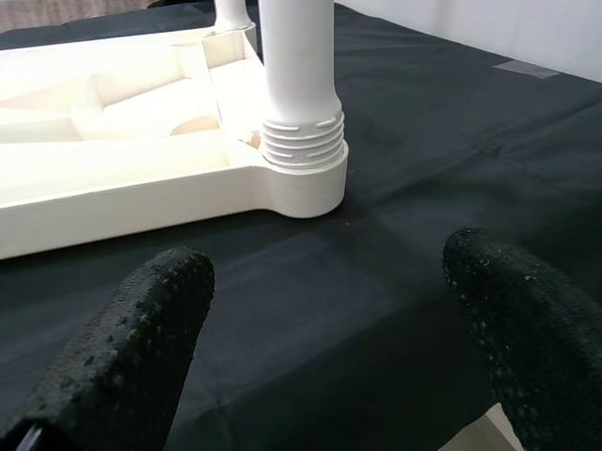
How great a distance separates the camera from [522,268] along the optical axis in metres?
0.072

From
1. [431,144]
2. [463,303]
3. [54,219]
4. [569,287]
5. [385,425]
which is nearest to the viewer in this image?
[569,287]

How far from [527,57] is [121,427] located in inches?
22.25

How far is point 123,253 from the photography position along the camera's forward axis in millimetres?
240

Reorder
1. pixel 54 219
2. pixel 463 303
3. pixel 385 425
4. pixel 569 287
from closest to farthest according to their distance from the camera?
pixel 569 287, pixel 463 303, pixel 385 425, pixel 54 219

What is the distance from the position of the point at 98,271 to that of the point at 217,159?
0.102 m

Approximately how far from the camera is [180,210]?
0.809 feet

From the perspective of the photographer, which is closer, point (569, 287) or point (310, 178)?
point (569, 287)

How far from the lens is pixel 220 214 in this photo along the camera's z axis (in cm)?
25.9

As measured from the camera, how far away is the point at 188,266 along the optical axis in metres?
0.085

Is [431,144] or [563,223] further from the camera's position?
[431,144]

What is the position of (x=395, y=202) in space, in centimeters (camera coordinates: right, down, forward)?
(6.7, -1.6, 27.3)

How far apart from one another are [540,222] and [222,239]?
208mm

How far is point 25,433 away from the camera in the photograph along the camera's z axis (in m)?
0.049

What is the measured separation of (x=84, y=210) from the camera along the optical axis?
0.229m

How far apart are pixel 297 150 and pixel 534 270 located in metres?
0.168

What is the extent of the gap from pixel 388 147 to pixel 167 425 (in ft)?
0.960

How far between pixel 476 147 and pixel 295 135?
182 millimetres

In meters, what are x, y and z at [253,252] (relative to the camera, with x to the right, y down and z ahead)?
(-0.030, 0.018, 0.241)

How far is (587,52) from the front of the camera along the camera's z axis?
0.406m

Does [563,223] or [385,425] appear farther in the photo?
[563,223]

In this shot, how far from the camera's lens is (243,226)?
25.9cm

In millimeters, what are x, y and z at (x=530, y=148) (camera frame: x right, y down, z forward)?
(191, -63, 316)
